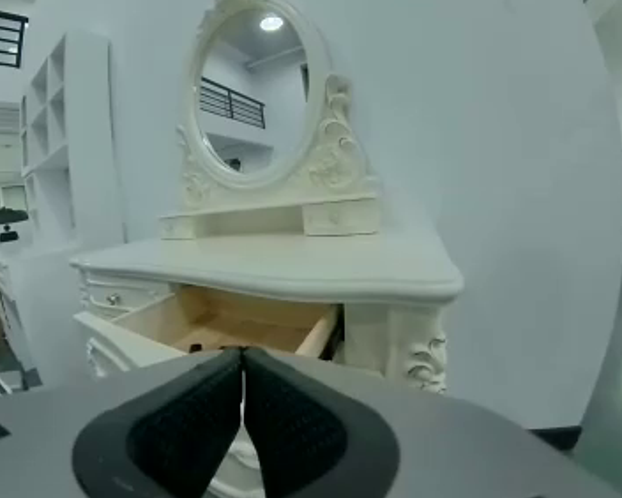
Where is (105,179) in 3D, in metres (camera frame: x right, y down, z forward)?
(-0.975, -0.326, 1.004)

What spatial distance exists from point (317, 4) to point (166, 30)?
66.8 centimetres

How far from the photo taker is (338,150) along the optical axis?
0.68 meters

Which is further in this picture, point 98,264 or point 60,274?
point 60,274

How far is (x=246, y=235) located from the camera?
766 mm

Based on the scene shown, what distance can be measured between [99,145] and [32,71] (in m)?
2.03

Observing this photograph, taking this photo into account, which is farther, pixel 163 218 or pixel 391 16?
pixel 163 218

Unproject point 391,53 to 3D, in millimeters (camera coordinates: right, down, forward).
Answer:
(233, -493, 600)

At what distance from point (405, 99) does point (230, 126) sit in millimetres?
562

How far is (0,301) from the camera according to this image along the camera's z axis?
840 mm

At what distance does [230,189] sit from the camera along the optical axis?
82.4 cm

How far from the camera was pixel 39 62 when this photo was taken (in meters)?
1.25

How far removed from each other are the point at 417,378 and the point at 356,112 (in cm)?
62.2

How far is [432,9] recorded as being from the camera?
53.5cm

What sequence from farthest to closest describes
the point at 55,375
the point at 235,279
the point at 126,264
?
the point at 55,375
the point at 126,264
the point at 235,279

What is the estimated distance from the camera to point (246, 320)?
0.53 meters

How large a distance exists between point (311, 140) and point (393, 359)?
568 mm

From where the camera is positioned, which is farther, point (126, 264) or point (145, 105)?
point (145, 105)

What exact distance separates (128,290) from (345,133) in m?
0.68

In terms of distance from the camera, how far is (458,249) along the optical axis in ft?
2.18

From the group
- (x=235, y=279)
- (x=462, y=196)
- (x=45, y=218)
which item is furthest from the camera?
(x=45, y=218)

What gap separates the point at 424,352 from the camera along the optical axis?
1.062 ft

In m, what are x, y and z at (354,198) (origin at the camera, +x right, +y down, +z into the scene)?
(0.096, -0.108, 0.588)
